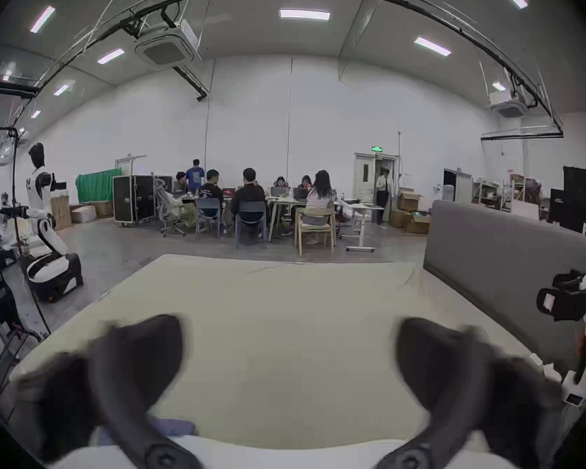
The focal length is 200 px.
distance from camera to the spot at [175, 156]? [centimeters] Around 547.7 centimeters
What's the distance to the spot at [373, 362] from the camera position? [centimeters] Around 55.0 centimeters
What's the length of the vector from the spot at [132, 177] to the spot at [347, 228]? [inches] Around 220.0 inches
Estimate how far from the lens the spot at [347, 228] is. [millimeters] Around 5079 millimeters
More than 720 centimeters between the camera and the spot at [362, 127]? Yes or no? No
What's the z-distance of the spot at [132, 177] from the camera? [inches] Around 144.8 inches
